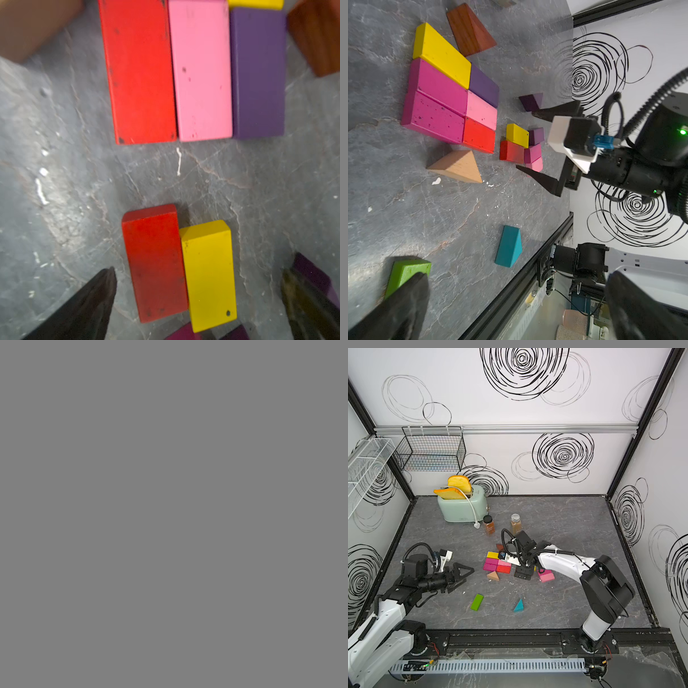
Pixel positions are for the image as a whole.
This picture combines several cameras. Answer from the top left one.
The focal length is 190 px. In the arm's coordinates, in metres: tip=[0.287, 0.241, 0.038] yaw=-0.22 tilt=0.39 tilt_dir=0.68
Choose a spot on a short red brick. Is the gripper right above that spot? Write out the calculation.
Short red brick: pixel (152, 261)
Where the gripper would land: (192, 256)
Error right in the picture ≈ -0.023 m
Error up in the picture ≈ 0.001 m
Picture right, in the arm's axes = (cos(yaw), sin(yaw)) = (cos(-0.22), sin(-0.22)) = (0.976, -0.218)
Picture up, in the arm's axes = (-sin(yaw), cos(yaw)) = (0.218, 0.976)
Move = error right · picture right + error up · picture up = -0.023 · (0.976, -0.218) + 0.001 · (0.218, 0.976) = (-0.022, 0.006) m
New position = tip + move = (0.287, 0.241) + (-0.022, 0.006) = (0.265, 0.247) m
Length of the move = √((-0.022)² + 0.006²) = 0.023 m
Lined up (within 0.02 m)? 0.023 ≥ 0.02, so no
